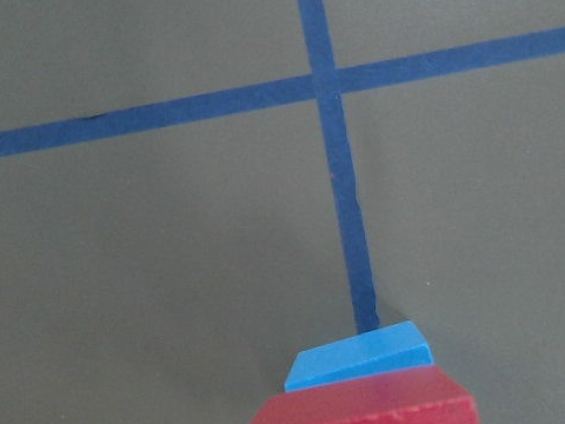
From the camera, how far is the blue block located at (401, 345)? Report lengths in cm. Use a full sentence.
From the lens, the blue block located at (401, 345) is about 18.0 centimeters away.
